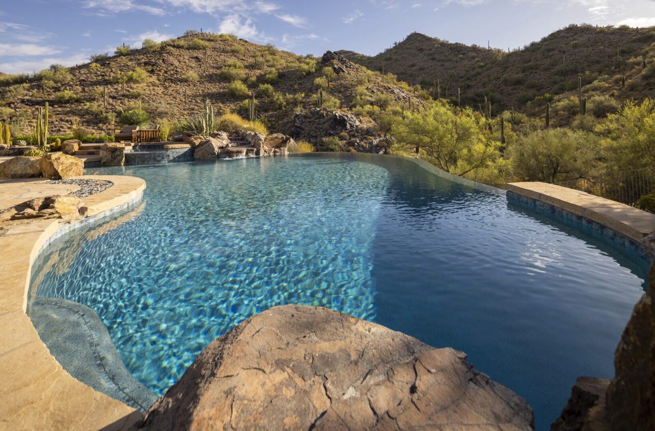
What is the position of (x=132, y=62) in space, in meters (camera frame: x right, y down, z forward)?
(-18.98, -14.88, 32.28)

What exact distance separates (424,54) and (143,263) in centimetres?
4649

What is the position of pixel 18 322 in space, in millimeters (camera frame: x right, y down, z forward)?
(-2156, 749, 2314)

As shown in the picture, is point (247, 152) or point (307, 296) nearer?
point (307, 296)

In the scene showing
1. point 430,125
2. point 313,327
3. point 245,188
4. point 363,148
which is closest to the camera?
point 313,327

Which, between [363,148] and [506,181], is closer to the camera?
[506,181]

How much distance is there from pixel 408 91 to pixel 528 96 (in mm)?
10164

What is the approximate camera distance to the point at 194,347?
2.66m

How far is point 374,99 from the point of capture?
27188 mm

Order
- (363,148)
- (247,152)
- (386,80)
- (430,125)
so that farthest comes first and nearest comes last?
(386,80) → (363,148) → (247,152) → (430,125)

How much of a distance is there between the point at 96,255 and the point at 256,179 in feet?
19.8

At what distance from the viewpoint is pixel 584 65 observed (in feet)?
90.1

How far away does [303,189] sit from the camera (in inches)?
334

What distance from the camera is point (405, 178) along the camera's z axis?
32.7 ft

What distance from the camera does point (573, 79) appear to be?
1029 inches

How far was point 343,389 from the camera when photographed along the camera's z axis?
49.0 inches

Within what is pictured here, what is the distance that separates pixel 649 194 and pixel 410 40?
164 ft

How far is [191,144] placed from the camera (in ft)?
53.4

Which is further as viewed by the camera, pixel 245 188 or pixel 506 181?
pixel 506 181

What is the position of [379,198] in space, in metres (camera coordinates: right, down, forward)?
(1.18, -0.38, 7.50)

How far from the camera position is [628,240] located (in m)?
4.20

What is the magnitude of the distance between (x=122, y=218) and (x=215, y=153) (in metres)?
10.7

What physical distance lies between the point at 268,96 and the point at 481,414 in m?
31.0
